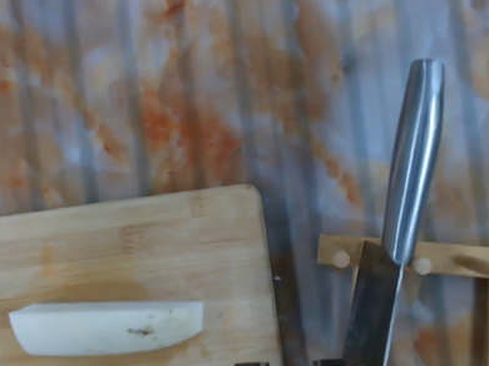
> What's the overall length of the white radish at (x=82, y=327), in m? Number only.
0.118
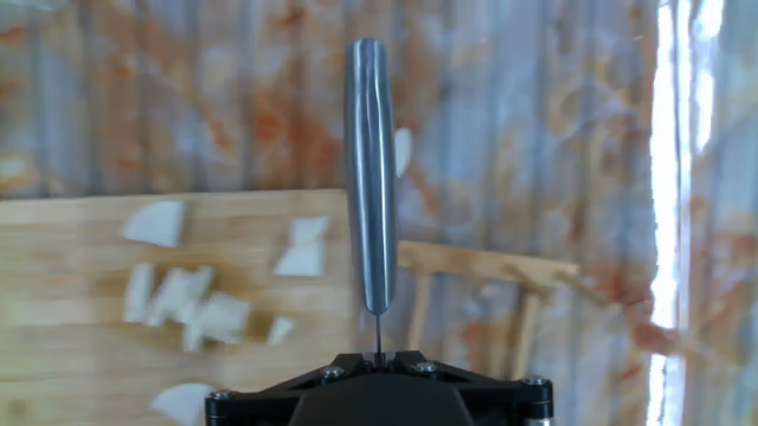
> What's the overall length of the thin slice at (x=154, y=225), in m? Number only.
0.043
